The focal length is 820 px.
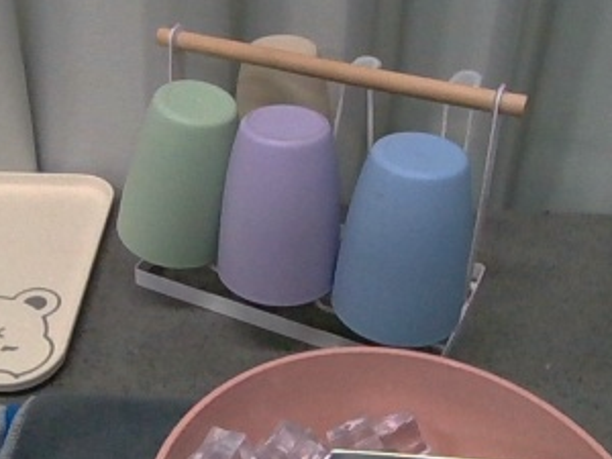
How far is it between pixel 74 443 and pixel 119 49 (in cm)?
33.0

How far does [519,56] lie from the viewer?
0.700 meters

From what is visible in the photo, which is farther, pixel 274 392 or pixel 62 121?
pixel 62 121

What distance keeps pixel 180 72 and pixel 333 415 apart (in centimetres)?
28.6

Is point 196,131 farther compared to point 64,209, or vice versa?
point 64,209

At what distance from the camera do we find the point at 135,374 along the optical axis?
1.707 feet

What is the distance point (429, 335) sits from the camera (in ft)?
1.577

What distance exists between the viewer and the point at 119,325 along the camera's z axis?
56.0 centimetres

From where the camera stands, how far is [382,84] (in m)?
0.512

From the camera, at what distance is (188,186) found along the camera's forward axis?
19.70 inches

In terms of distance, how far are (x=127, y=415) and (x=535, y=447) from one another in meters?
0.222

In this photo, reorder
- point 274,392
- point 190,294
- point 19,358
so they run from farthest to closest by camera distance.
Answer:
point 190,294 > point 19,358 > point 274,392

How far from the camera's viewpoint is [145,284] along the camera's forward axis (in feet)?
1.955

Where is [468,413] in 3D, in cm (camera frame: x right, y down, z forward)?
(7.6, 8.7, 39.9)

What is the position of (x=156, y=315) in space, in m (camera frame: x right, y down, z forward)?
(-0.107, 0.061, 0.572)

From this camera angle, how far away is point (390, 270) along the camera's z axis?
1.508 feet

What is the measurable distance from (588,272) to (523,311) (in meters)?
0.082

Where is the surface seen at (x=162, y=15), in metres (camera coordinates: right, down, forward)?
(-0.112, -0.166, 0.620)

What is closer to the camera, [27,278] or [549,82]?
[27,278]

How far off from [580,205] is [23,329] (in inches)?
19.69

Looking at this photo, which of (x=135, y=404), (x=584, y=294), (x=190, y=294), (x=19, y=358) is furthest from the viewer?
(x=584, y=294)

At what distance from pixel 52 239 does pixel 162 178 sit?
181mm

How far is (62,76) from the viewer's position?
668 mm
